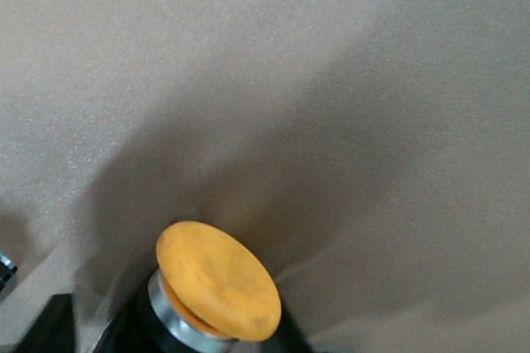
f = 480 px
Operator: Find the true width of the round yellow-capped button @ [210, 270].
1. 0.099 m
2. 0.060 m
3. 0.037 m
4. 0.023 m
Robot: 3. 0.037 m
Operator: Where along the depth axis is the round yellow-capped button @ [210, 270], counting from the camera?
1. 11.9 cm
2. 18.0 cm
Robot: 1. 11.9 cm
